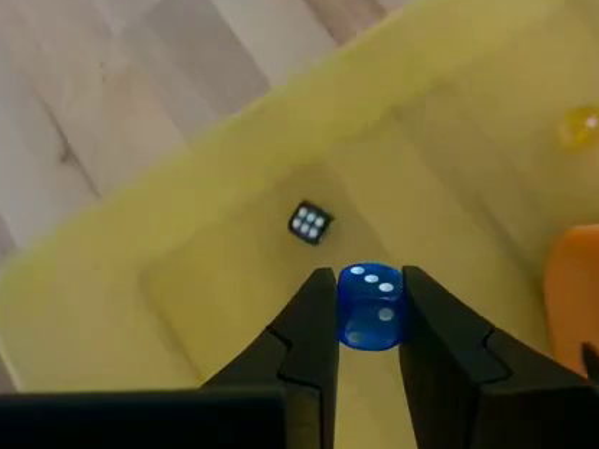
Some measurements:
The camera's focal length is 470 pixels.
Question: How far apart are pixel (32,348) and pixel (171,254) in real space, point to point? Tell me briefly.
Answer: They're about 7.8 centimeters apart.

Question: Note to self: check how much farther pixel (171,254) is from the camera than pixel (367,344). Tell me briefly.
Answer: About 10.8 centimeters.

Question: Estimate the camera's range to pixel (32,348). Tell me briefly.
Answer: That's 21.7 centimeters.

